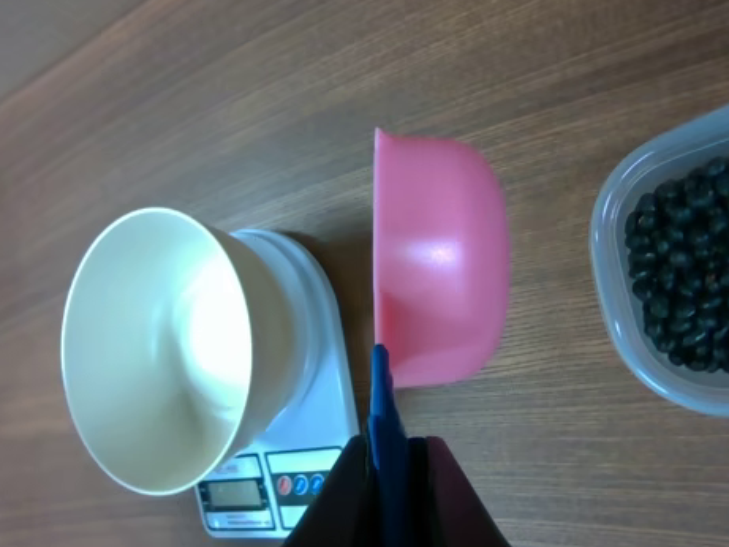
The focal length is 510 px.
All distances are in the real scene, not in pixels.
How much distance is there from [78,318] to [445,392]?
0.25m

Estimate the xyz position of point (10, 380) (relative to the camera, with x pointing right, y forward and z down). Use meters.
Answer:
(-0.383, 0.580, 0.116)

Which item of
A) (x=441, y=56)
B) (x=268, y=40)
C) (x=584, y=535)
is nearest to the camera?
(x=584, y=535)

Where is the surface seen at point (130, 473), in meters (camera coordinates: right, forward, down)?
(-0.141, 0.320, 0.122)

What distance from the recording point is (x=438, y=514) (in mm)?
65

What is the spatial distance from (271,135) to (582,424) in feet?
0.98

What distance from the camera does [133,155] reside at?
0.49m

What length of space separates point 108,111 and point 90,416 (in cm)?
30.7

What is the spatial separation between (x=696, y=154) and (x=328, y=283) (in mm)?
228

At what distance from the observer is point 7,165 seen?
604mm

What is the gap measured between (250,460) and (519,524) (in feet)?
0.62

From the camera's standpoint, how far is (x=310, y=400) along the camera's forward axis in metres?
0.34

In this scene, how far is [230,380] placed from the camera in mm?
360

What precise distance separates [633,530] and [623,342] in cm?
12.9

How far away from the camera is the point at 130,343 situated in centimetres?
37.4

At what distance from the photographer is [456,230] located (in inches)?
4.62

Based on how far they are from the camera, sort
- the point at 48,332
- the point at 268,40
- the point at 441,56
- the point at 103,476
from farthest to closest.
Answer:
the point at 48,332
the point at 103,476
the point at 268,40
the point at 441,56

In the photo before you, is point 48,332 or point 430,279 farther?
point 48,332

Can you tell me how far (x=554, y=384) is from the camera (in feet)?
0.94

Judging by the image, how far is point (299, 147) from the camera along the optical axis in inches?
15.28

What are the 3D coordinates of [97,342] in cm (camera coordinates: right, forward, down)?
(-18.2, 36.2, 4.7)

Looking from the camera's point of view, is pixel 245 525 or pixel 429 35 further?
pixel 245 525

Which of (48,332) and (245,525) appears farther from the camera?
(48,332)
